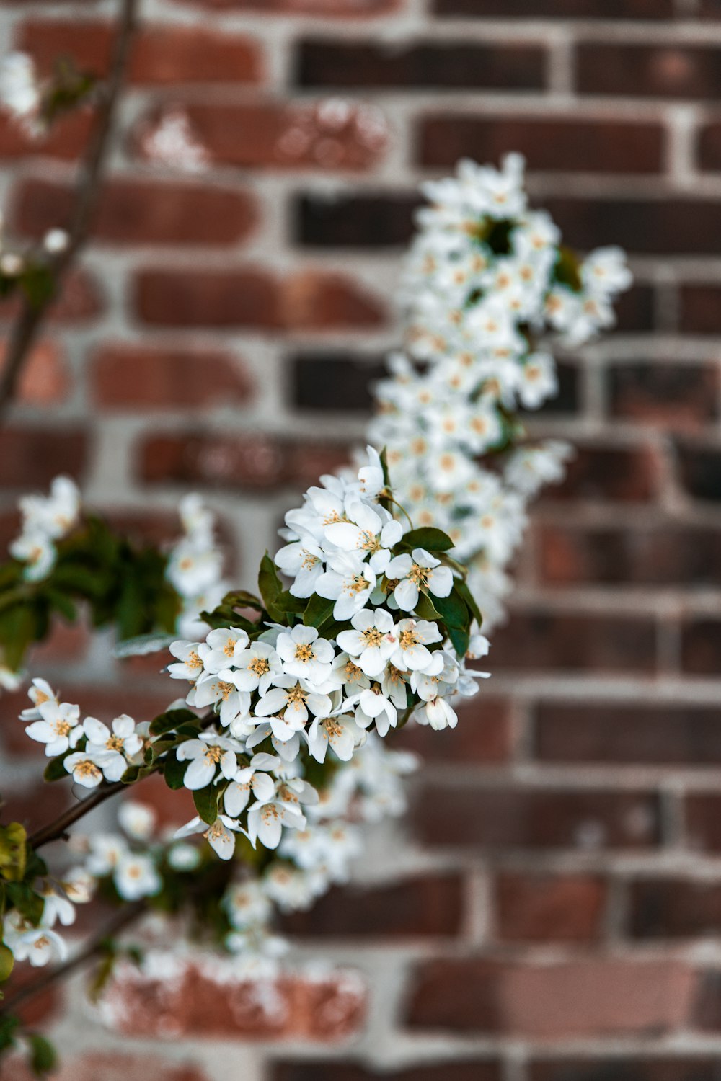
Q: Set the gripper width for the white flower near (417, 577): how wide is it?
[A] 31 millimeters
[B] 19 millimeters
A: [A] 31 millimeters
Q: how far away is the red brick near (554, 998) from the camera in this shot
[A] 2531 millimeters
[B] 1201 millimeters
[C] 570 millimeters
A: [B] 1201 millimeters
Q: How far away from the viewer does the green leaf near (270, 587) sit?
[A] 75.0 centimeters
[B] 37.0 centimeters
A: [A] 75.0 centimeters
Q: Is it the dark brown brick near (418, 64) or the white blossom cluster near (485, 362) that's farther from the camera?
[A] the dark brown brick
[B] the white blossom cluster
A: [A] the dark brown brick
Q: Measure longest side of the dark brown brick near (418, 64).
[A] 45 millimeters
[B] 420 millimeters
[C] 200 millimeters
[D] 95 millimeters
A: [C] 200 millimeters
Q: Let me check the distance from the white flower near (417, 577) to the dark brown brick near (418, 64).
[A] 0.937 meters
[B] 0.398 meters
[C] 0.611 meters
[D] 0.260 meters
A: [C] 0.611 meters
